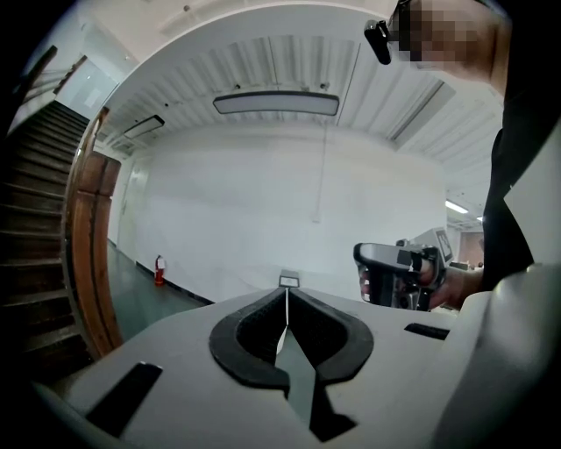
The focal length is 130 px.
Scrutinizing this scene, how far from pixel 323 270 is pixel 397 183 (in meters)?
1.357

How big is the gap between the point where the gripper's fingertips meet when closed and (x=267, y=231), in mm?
1300

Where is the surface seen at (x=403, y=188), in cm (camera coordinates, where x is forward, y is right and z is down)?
(125.2, 144.2, -42.7)

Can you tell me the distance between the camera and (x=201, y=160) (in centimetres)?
158.8

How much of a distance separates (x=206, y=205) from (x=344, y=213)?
162.1 cm

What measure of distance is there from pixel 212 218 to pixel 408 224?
91.98 inches

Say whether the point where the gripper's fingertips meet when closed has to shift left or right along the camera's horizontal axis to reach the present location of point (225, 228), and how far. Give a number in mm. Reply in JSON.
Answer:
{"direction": "left", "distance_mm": 687}

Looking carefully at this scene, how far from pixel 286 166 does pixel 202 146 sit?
1.327 metres

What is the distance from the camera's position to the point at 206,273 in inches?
57.17

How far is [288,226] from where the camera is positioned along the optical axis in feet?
4.515

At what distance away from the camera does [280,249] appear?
136.7 cm

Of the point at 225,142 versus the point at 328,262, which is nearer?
the point at 328,262

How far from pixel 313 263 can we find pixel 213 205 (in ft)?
4.402

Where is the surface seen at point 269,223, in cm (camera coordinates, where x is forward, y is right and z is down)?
(140.2, -15.7, -0.2)

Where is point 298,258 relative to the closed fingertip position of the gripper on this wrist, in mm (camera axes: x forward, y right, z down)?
(1231, 139, 309)

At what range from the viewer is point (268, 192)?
1.430m

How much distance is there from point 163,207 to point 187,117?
1.443 m

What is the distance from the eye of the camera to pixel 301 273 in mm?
1320

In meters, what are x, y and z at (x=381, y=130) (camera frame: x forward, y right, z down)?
(1.232, 1.224, -1.173)

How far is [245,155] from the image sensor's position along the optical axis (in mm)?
1503

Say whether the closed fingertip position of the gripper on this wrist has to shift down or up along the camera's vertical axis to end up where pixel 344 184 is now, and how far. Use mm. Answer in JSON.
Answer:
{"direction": "up", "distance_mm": 477}

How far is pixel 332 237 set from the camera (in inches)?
51.83

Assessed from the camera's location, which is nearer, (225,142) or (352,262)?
(352,262)

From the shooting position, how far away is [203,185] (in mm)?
1545
